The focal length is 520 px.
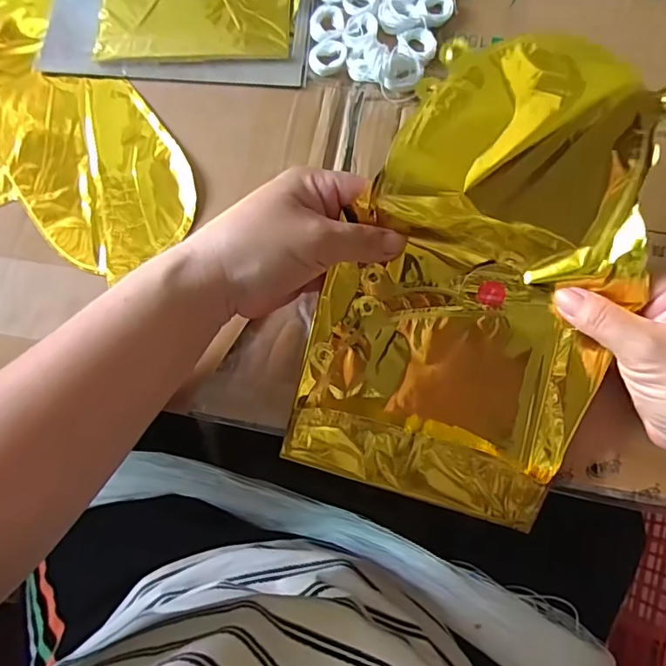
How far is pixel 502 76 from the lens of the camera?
0.26 metres

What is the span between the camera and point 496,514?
312mm

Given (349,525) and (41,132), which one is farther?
(349,525)

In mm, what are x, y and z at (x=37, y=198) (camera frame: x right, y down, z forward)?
(-203, -94, 367)

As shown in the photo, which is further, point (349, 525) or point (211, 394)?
point (349, 525)

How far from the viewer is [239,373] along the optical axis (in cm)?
33.5

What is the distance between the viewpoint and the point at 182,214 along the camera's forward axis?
352 mm

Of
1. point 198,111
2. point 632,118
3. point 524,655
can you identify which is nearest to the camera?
point 632,118

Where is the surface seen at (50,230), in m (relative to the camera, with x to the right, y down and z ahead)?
(-0.191, -0.070, 0.362)

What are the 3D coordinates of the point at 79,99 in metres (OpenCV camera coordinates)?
(-0.187, -0.174, 0.390)

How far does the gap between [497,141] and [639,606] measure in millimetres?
576

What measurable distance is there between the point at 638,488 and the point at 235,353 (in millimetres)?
260

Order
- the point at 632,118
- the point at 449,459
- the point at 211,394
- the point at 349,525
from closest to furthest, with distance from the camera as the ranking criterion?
the point at 632,118, the point at 449,459, the point at 211,394, the point at 349,525

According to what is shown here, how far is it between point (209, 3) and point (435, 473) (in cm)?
37.8

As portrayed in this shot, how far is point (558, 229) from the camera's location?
274 millimetres

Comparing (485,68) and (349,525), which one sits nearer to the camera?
(485,68)

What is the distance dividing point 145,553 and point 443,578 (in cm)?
26.0

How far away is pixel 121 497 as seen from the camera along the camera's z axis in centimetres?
47.9

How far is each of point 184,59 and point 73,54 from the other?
84 millimetres

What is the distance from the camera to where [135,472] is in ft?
1.63

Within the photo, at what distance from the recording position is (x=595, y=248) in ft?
0.88

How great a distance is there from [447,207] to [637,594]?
1.805ft

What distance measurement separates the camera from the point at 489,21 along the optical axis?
1.251 ft
